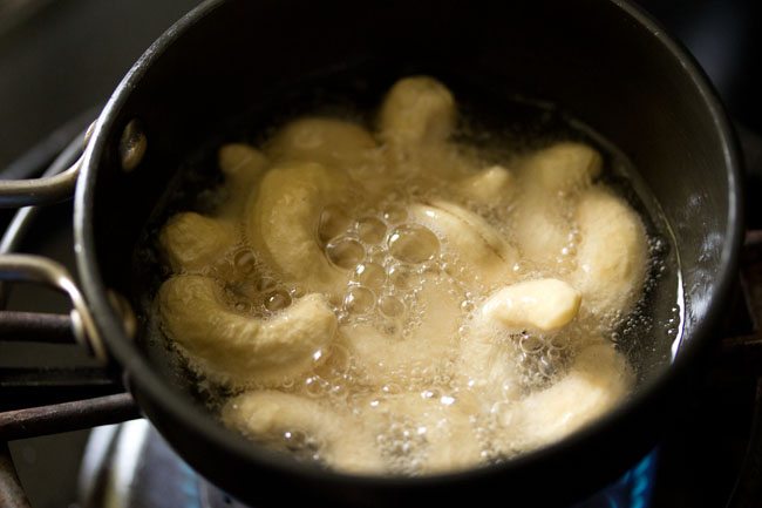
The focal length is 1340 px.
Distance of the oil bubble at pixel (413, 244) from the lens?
By my estimate, the oil bubble at pixel (413, 244) is 22.2 cm from the camera.
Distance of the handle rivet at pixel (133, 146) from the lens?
By my estimate, the handle rivet at pixel (133, 146) is 21.6 cm from the camera.
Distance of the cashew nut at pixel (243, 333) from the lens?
By my estimate, the cashew nut at pixel (243, 333) is 20.4 cm from the camera.
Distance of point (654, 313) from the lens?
By my estimate, point (654, 313) is 21.7 cm from the camera.
